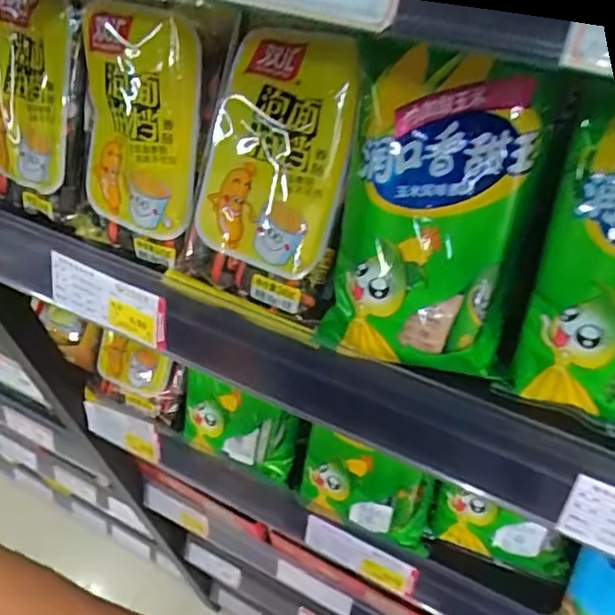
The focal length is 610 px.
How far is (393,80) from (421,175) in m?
0.046

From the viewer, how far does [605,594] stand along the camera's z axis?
1.460 feet

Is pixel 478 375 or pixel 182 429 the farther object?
pixel 182 429

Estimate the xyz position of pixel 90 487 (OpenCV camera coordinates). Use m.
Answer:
(-0.369, 0.307, 1.044)

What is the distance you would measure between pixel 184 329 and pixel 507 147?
212mm

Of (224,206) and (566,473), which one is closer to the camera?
(566,473)

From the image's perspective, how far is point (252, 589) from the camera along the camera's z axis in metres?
0.920

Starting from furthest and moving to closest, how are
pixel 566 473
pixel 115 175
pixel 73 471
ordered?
1. pixel 73 471
2. pixel 115 175
3. pixel 566 473

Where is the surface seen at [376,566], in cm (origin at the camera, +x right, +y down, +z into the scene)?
(5.9, 22.1, 52.3)

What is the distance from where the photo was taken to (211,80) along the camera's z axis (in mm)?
351

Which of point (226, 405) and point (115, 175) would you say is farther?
point (226, 405)

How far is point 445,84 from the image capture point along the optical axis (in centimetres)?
28.7

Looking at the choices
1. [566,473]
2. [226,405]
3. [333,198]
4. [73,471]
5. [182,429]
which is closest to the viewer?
[566,473]

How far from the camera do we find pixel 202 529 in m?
0.777

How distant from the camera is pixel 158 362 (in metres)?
0.589

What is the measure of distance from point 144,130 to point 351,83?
12.6cm

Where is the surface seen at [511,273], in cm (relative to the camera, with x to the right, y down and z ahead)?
(10.3, -1.7, 31.0)

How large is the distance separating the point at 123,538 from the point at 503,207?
3.944 feet

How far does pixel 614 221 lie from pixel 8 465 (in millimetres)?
1427

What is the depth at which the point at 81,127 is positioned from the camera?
0.396 meters

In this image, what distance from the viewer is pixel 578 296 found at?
0.284m

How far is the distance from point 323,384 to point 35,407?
681 millimetres

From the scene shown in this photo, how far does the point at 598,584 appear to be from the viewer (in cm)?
44.6
